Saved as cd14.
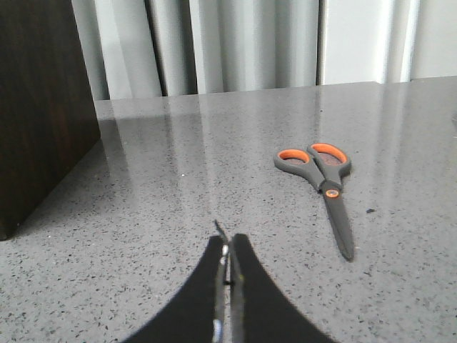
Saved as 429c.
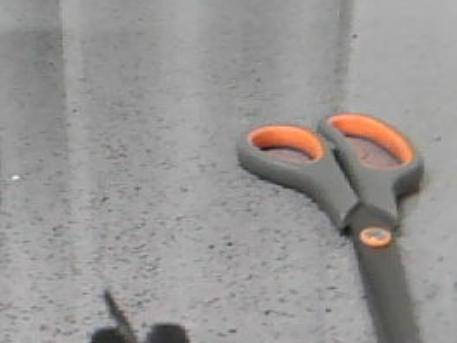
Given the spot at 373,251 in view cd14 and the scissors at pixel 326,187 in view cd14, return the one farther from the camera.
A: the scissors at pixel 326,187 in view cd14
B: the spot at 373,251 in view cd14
A

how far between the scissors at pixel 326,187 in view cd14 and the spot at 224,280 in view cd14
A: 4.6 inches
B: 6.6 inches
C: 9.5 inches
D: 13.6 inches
C

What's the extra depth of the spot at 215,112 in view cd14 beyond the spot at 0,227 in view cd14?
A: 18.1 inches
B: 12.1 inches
B

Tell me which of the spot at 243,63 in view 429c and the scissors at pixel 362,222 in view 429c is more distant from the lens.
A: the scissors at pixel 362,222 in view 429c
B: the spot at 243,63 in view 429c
B

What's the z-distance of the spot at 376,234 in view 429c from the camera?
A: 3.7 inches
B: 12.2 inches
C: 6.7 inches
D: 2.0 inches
B

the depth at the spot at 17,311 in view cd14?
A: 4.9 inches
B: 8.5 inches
B

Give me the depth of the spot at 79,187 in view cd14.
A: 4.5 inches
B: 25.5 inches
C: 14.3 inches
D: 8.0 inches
C

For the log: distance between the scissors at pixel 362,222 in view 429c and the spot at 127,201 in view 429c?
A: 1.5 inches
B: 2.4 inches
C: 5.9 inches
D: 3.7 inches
D

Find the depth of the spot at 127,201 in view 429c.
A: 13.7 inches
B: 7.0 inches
A

